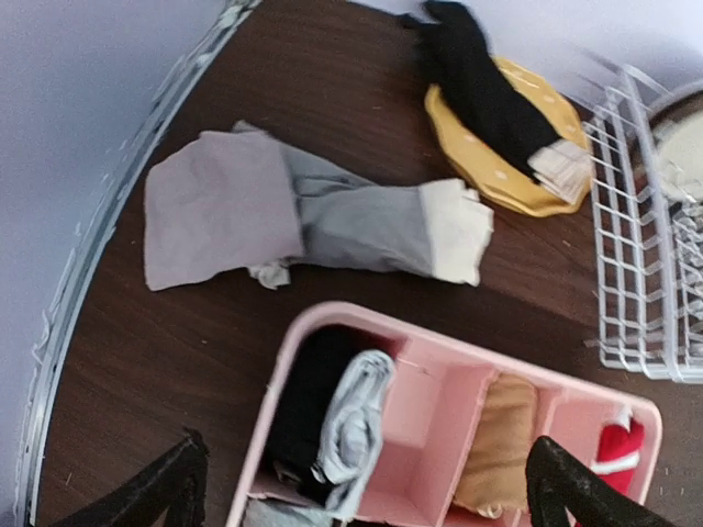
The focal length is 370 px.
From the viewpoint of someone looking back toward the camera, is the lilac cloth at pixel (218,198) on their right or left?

Right.

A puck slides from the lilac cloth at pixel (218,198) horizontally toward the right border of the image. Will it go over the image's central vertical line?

Yes.

